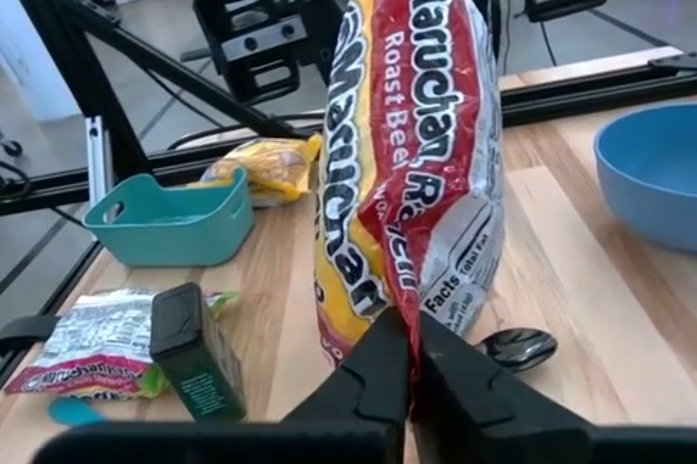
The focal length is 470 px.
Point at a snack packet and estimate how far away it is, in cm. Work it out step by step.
Pixel: (275, 160)
Endpoints: (254, 140), (258, 207)
Span in the image = sqrt((258 - 254)^2 + (207 - 140)^2) = 67 px
Real span: about 7.7 cm
Depth = focal length * real span / span in the image = 470 * 7.7 / 67 = 54.0 cm
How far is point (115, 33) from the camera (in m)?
0.515
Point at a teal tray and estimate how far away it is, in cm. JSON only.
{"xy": [177, 226], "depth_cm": 42.1}
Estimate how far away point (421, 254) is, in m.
0.107
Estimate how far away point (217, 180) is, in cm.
50.5
